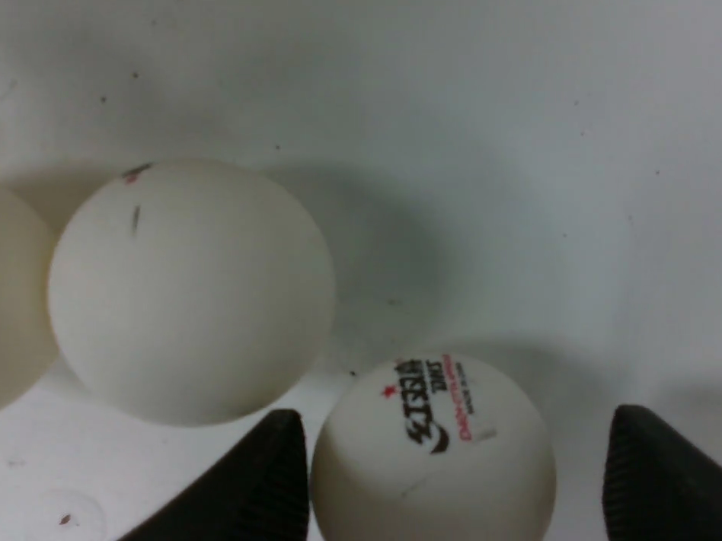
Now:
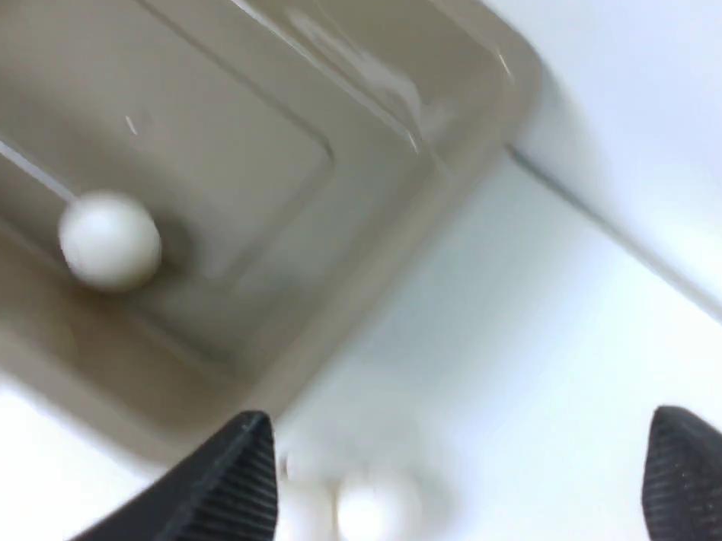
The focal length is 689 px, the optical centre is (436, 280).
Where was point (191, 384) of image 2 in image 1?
out of view
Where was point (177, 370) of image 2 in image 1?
out of view
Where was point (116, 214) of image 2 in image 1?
out of view
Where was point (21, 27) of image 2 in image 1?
out of view
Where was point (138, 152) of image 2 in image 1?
out of view
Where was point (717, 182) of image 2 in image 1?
out of view
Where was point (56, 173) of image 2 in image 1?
out of view
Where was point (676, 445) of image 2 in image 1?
on the gripper
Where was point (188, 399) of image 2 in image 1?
out of view
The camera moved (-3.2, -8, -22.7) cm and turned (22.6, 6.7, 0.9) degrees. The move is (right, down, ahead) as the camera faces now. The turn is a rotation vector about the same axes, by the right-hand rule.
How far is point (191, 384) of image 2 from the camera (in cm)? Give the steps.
In image 1: out of view, so can't triangulate
Depth ≈ 30.9 cm
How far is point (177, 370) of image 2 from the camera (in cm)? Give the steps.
In image 1: out of view, so can't triangulate
Depth ≈ 31.2 cm
